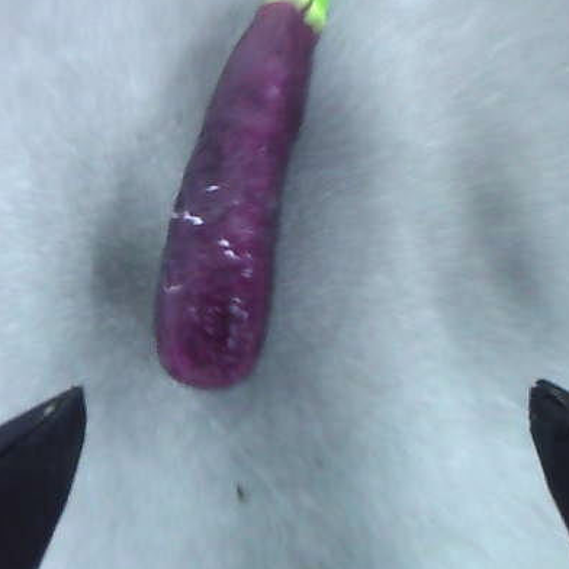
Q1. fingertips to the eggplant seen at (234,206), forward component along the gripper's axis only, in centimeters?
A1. 9.9 cm or so.

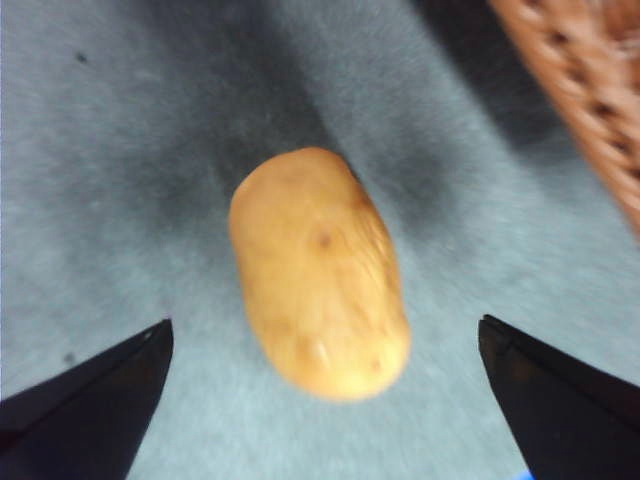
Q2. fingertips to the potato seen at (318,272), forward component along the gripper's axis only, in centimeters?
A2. 1.5 cm or so.

